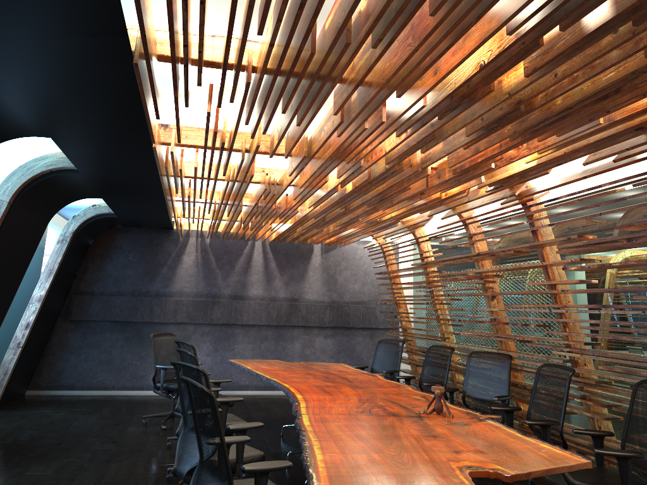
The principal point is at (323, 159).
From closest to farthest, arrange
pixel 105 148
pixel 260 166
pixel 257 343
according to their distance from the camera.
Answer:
pixel 105 148
pixel 260 166
pixel 257 343

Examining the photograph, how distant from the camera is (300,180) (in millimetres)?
5982

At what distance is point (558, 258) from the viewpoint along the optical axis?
18.8 feet

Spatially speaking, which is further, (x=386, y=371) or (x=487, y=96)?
(x=386, y=371)

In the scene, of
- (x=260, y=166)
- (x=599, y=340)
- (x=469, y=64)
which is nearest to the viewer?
(x=469, y=64)

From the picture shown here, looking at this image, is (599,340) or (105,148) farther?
(599,340)

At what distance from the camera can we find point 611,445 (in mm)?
4948

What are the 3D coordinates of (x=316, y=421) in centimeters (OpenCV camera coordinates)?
(-5, 202, 426)

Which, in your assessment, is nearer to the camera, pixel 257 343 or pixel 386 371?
pixel 386 371

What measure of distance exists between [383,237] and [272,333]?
3.34 m

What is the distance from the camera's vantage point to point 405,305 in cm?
1005

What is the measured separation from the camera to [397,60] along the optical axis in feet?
9.72

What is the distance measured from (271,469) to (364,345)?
863 cm

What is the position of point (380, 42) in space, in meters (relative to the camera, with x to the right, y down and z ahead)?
(0.28, -0.56, 2.67)

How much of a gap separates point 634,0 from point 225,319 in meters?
9.89

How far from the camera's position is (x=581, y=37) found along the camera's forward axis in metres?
2.57

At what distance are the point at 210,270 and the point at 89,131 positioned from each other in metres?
6.83

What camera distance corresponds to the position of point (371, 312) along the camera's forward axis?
11519 mm

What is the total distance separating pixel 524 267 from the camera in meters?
5.82

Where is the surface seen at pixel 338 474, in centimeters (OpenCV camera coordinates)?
(8, 166, 292)

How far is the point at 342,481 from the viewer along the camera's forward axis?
280cm

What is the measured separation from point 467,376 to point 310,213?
9.84 feet

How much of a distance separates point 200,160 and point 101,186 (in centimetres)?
133
